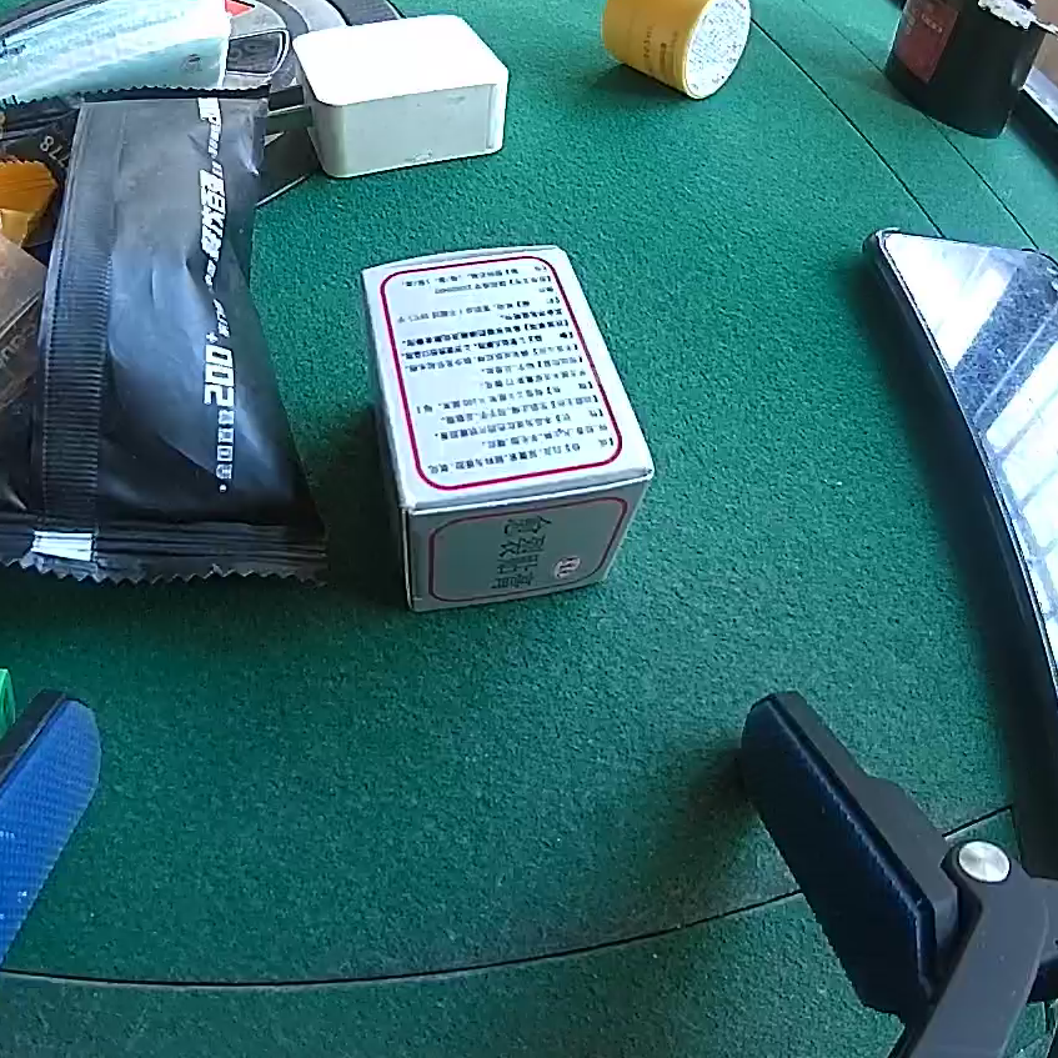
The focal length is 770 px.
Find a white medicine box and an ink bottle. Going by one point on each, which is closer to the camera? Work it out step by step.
White medicine box: at (504, 417), depth ≈ 10.5 cm
Ink bottle: at (972, 30), depth ≈ 18.9 cm
Depths: 10.5 < 18.9
Closer: white medicine box
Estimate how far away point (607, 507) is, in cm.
10.6
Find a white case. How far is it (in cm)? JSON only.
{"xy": [404, 93], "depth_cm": 17.1}
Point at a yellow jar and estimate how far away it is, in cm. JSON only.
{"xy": [678, 24], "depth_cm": 18.6}
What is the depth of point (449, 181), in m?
0.188
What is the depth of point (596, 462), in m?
0.102
